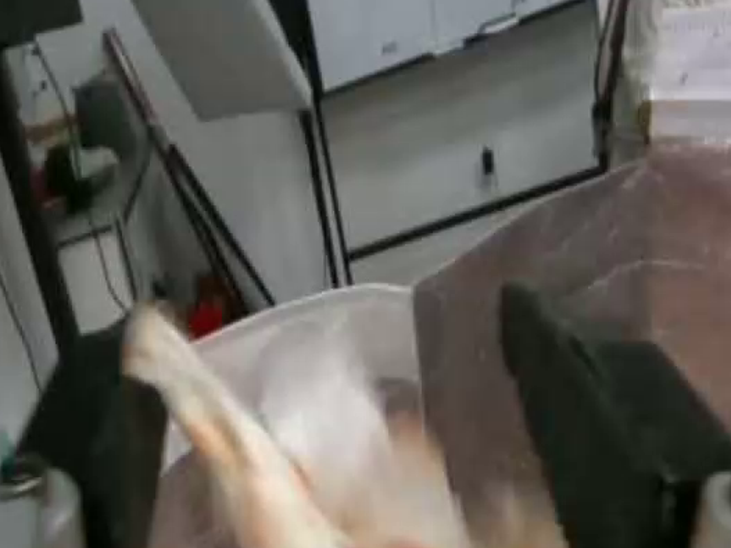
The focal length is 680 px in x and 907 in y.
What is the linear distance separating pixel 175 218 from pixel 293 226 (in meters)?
0.486

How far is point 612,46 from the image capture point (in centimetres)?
187.7

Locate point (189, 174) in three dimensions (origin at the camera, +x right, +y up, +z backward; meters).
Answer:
(-0.696, 0.292, -2.614)

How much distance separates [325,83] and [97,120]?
2.717 feet

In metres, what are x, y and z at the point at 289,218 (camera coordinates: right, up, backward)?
(-0.325, 0.169, -2.809)

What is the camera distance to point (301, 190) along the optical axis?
9.173 ft

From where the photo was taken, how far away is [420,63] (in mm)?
2626

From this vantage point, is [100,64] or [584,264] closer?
[584,264]

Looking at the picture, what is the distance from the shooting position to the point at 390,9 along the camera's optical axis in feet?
8.404

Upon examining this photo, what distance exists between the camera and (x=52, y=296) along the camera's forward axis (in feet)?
4.037

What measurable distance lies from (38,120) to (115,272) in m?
0.563

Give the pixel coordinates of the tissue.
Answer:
(315, 529)

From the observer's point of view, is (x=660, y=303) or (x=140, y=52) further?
(x=140, y=52)

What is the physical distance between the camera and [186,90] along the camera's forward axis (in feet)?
5.900

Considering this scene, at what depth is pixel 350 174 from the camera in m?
2.809

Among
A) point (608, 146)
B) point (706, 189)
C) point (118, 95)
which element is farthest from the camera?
point (118, 95)

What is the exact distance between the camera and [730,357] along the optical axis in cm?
24.8

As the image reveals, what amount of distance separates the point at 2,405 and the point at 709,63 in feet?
3.559
